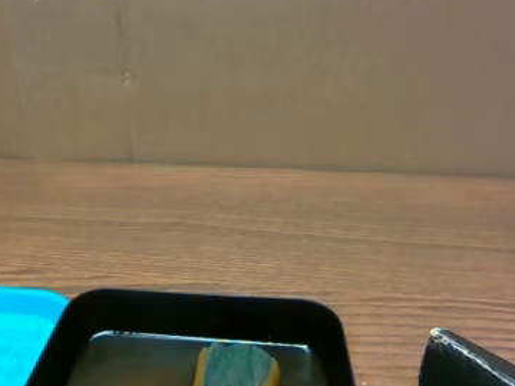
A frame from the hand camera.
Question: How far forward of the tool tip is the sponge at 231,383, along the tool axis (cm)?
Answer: Still 12.8 cm.

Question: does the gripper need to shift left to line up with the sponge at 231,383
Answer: No

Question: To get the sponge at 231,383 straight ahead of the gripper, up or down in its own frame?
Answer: In the gripper's own frame, the vertical direction toward the sponge at 231,383 is down.

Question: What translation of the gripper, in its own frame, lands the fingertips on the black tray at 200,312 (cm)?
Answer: It's 0.2 cm right, 15.2 cm down and 19.3 cm forward in the gripper's frame.

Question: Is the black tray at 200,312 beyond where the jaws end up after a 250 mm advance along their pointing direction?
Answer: No

